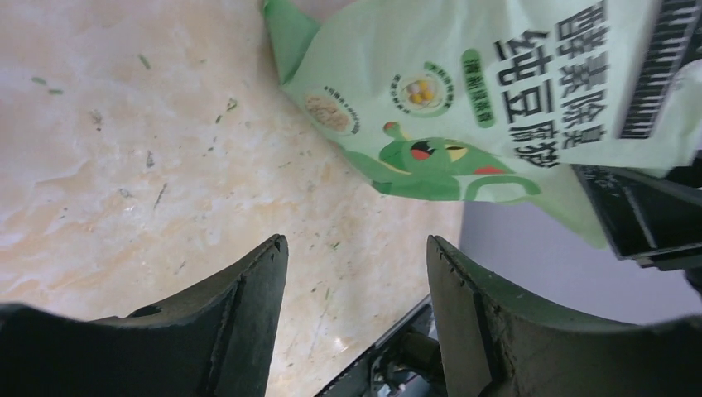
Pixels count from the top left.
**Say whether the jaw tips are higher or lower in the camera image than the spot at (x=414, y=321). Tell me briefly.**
The jaw tips are higher in the camera image.

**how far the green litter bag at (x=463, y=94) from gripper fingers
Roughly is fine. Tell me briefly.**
Roughly 132 mm.

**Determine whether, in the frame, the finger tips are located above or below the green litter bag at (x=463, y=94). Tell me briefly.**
In the frame, the finger tips are below the green litter bag at (x=463, y=94).

